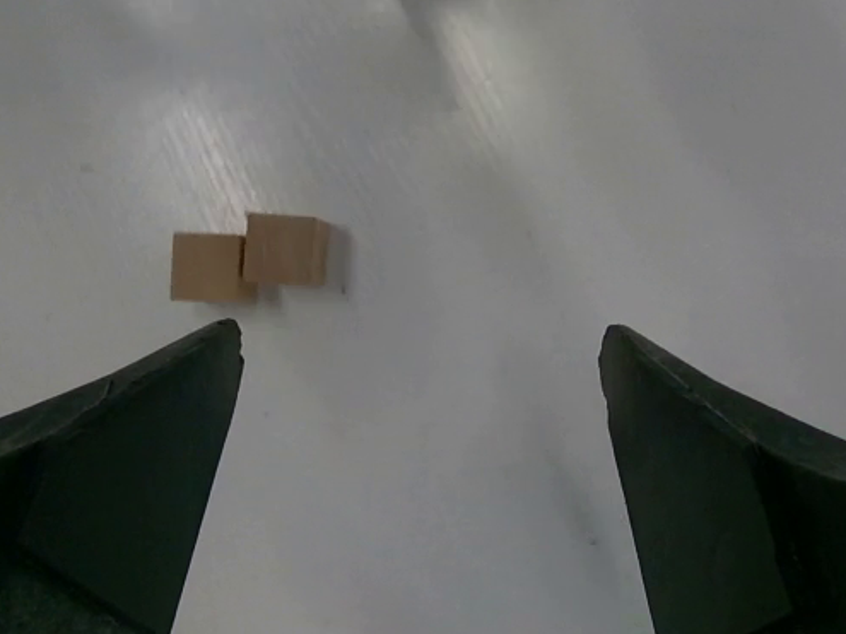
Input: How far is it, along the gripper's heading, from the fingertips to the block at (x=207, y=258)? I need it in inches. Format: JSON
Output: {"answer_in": 4.0}
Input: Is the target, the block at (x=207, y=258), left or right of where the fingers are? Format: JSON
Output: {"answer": "left"}
